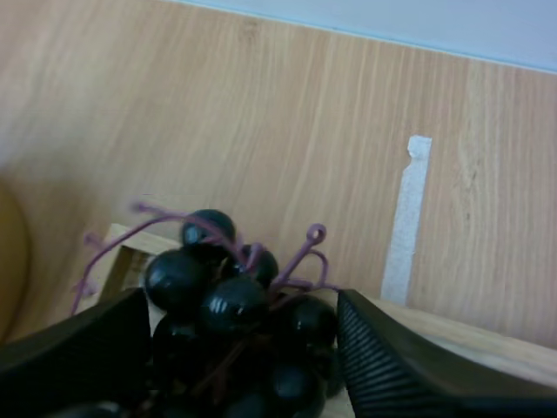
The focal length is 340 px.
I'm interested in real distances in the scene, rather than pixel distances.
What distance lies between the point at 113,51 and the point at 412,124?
183 mm

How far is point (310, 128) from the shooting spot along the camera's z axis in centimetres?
18.5

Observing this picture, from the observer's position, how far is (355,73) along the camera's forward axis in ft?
0.633

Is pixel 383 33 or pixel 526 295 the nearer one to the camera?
pixel 526 295

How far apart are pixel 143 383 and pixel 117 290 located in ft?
0.198

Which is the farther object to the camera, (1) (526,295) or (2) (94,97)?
(2) (94,97)

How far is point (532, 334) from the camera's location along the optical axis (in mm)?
151

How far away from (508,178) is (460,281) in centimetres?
6.1

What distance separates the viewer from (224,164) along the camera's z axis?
181 millimetres

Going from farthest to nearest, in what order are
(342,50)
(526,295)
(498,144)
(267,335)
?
(342,50) > (498,144) > (526,295) > (267,335)

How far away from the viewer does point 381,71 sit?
193mm

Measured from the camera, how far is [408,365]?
0.066 m

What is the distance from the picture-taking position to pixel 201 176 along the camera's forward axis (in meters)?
0.180

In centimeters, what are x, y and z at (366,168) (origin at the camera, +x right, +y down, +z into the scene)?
(4.5, -2.3, 17.7)

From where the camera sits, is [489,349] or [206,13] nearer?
[489,349]

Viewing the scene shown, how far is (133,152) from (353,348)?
0.153 meters

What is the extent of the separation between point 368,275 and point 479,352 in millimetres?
54

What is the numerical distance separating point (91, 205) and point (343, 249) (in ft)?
0.438

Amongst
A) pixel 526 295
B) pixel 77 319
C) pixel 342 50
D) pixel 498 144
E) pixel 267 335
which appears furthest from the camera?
pixel 342 50

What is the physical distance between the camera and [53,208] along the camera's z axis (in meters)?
0.178

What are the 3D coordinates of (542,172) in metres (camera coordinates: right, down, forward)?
(0.135, -0.020, 0.172)

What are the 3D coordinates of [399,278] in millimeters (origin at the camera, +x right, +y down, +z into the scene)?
(57, 31, 161)

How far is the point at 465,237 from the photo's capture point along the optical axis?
165 mm
